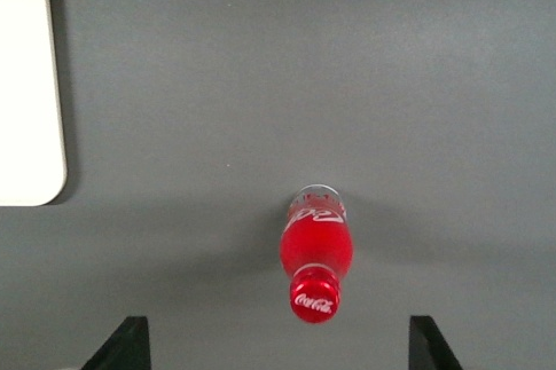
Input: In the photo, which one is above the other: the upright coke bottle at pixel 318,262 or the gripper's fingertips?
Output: the upright coke bottle at pixel 318,262
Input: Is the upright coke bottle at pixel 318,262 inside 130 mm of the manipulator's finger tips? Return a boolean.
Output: true
